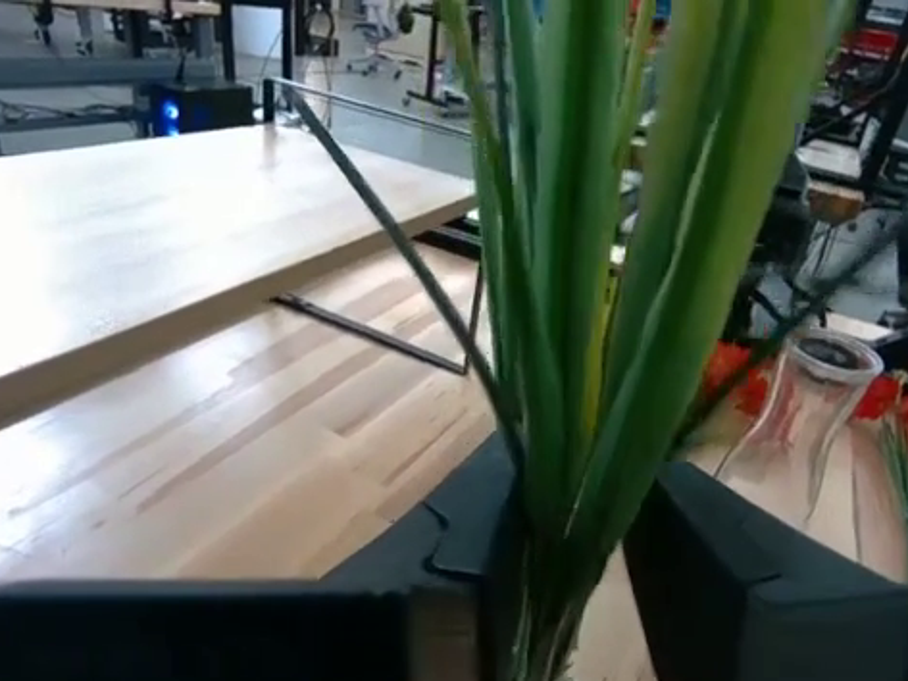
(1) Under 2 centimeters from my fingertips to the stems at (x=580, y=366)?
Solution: No.
